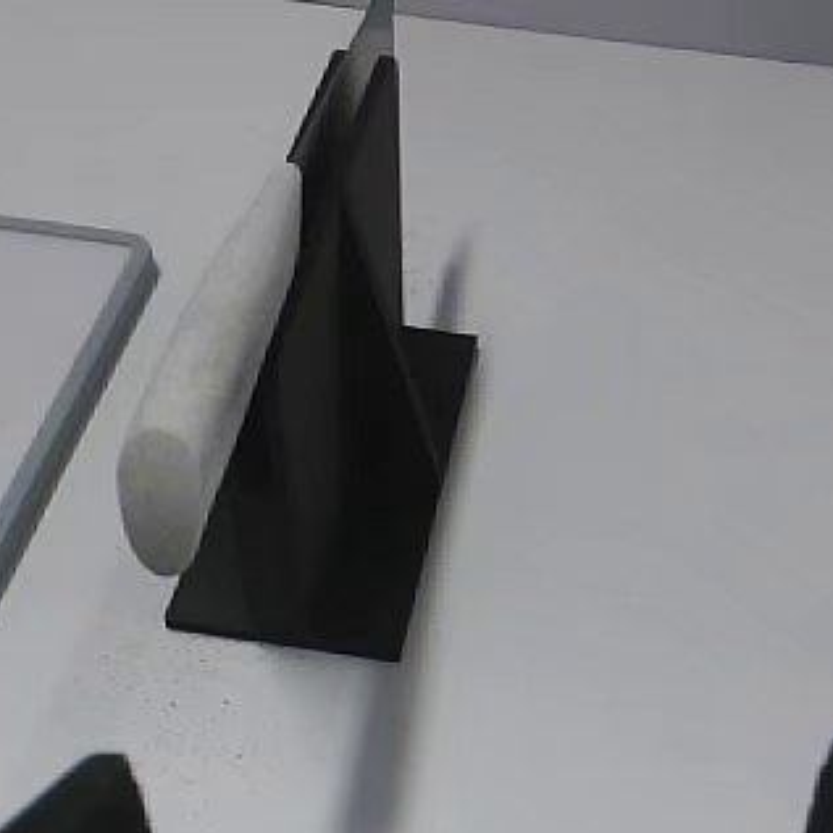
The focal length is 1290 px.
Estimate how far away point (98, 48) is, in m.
0.613
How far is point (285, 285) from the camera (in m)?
0.326
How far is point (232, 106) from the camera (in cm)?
59.1
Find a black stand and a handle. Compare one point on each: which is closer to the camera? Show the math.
Black stand: at (316, 540), depth ≈ 39.8 cm
Handle: at (187, 421), depth ≈ 27.5 cm
Depths: 27.5 < 39.8
Closer to the camera: handle
